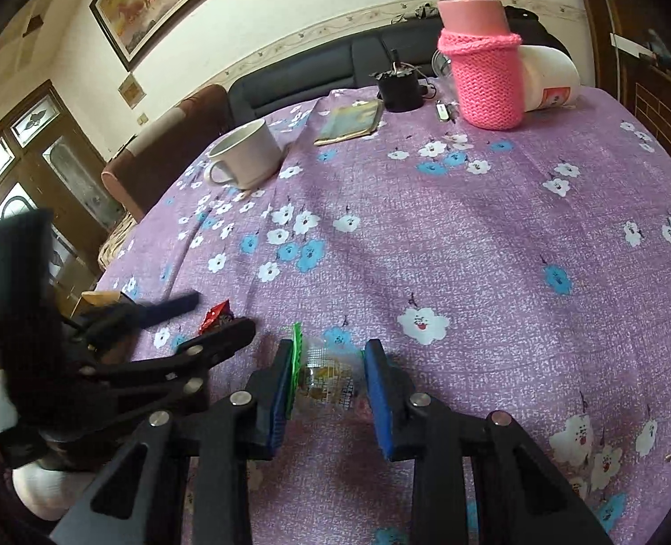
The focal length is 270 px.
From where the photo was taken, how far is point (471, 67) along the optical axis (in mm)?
178

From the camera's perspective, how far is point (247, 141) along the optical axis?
0.882ft

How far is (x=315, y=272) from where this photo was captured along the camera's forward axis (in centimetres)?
18.2

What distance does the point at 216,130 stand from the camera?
1.422 meters

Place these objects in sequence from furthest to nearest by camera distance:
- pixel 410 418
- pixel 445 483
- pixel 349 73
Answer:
pixel 349 73
pixel 410 418
pixel 445 483

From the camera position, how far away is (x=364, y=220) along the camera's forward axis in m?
0.199

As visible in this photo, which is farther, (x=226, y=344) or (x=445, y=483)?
(x=226, y=344)

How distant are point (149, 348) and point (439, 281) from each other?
0.825 feet

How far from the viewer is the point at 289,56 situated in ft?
3.733

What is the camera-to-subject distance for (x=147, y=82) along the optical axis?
1397 millimetres

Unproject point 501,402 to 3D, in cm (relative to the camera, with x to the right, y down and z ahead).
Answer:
(7.4, 5.7, 9.4)

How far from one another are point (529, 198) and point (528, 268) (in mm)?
65

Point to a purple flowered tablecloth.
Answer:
(464, 235)

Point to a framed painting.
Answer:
[126,13]

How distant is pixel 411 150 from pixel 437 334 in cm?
18.8

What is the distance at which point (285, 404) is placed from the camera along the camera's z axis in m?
0.085

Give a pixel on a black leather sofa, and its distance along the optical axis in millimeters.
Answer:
(331, 71), 1045 millimeters

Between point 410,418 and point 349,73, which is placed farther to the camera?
point 349,73

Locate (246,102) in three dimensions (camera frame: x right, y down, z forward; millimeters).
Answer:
(-497, -967, 1275)

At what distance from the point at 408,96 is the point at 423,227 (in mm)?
241
